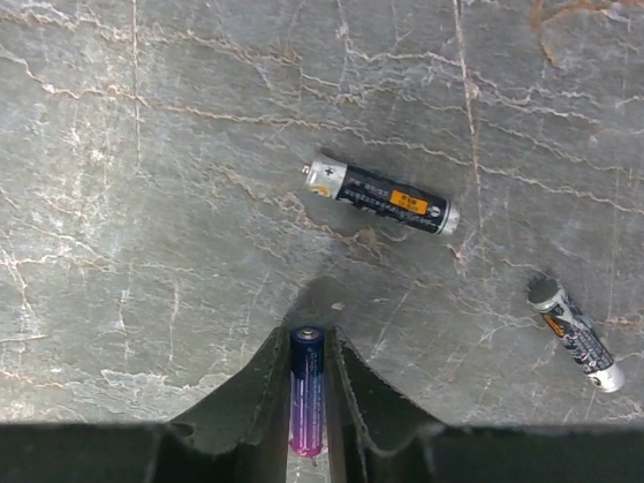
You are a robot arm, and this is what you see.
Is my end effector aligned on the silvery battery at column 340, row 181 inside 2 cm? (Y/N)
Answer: N
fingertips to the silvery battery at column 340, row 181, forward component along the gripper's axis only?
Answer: Approximately 1.6 cm.
